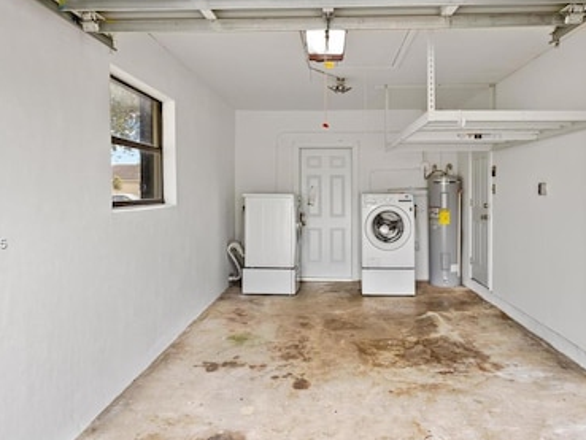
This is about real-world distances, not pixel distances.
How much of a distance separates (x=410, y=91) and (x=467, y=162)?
5.23 ft

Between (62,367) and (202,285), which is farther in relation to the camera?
(202,285)

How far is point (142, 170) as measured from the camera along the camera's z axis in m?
4.17

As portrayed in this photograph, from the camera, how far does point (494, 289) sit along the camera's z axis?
5577 mm

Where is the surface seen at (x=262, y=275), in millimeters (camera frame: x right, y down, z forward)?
(-376, 715, 6495)

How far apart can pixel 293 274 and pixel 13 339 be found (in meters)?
4.42

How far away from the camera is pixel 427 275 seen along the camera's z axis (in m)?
7.28

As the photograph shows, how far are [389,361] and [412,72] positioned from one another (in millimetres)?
2660

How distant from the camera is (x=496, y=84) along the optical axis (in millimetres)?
5395

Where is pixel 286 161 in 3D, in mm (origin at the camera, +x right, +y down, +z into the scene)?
(-81, -828, 7355)

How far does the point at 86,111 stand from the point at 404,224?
443 cm

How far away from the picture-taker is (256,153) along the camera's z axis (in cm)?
738

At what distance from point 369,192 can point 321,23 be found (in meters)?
4.29

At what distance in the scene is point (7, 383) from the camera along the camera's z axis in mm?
2180

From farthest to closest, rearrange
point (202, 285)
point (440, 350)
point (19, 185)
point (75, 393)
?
point (202, 285)
point (440, 350)
point (75, 393)
point (19, 185)

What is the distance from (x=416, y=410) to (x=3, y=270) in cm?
229

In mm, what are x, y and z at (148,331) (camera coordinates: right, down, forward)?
(-1080, 839, 3844)

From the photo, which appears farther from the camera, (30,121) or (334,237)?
(334,237)

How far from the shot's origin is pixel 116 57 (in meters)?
3.37

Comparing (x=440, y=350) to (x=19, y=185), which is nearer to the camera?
(x=19, y=185)

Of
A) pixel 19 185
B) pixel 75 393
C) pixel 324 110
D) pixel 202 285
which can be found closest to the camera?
pixel 19 185

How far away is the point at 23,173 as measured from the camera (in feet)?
7.71

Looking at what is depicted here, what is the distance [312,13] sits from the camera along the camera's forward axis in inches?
113
